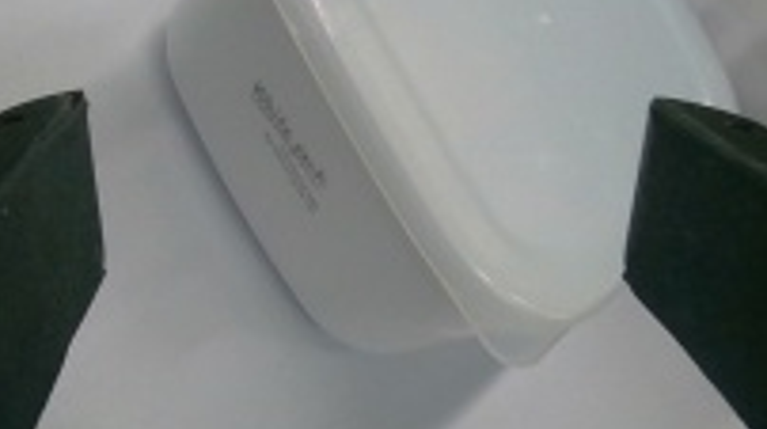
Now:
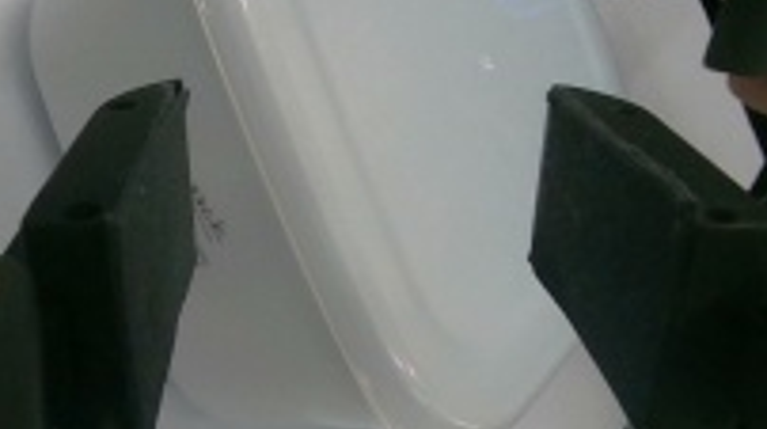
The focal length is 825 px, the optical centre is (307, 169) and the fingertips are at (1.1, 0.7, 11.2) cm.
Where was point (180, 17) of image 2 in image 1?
[273, 31]
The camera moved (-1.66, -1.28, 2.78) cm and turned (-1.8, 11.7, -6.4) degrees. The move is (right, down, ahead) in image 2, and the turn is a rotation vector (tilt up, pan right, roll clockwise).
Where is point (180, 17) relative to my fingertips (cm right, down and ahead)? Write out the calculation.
Match in image 1: (273, 31)
Lens distortion: small
Without the rotation = (273, 31) rotated by (1.8, -11.7, 6.4) degrees = (118, -13)
Disparity in x = 118 - 180 = -62 px
Pixels from centre = 118 - 307 = -189 px
Depth = (focal length × move right - pixels from centre × move ahead) / disparity = (825 × (-1.66) - (-189) × 2.78) / (-62) = (-1369.5 - (-525.42)) / (-62) = -844.08 / (-62) = 13.6 cm
Right of the camera = (x - centre x) × depth / focal length = (180 - 307) × 13.6 / 825 = -2.1 cm
Down from the camera = (y - centre y) × depth / focal length = (17 - 169) × 13.6 / 825 = -2.5 cm
Offset = (right, down, depth) - fingertips = (-2.1, -2.5, 13.6) - (1.1, 0.7, 11.2) = (-3.2, -3.2, 2.4) cm
Would closing now pinch that exact spot? no
